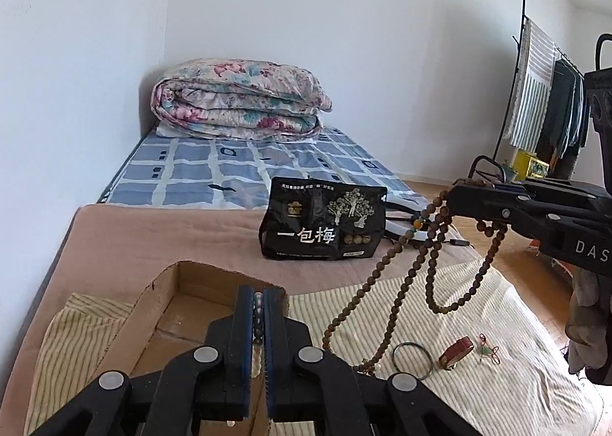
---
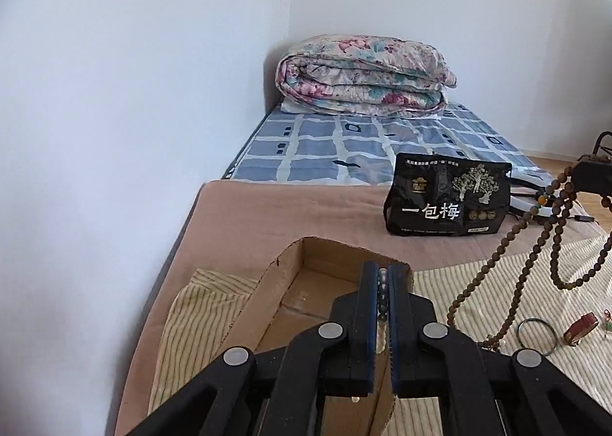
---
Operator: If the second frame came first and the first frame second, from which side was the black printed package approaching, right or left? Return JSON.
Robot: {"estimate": "right"}
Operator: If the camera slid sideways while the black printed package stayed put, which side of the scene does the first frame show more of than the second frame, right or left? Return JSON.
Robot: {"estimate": "right"}
